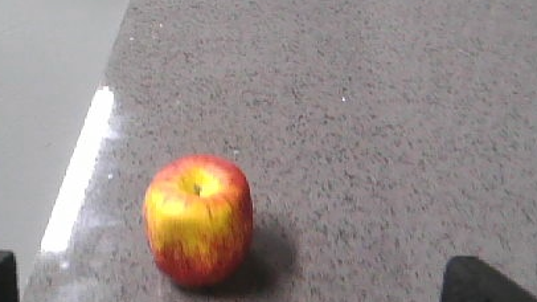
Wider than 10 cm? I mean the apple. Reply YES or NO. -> NO
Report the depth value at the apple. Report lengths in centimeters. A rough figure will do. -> ~37 cm
